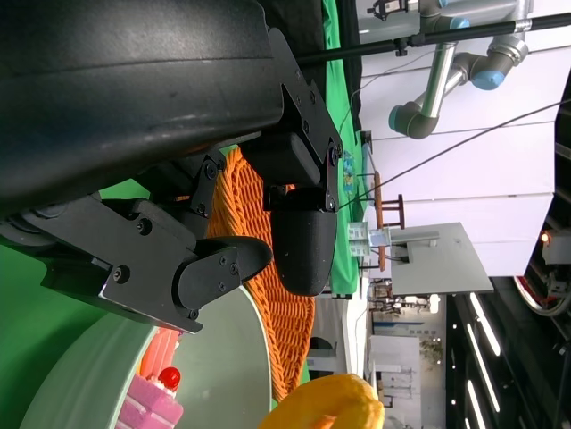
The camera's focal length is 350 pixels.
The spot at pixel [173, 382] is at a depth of 0.7 feet.
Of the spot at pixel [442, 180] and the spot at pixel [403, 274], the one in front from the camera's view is the spot at pixel [403, 274].
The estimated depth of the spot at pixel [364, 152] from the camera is 5.4 feet.
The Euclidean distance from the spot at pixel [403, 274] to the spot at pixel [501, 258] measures 4.0 feet.
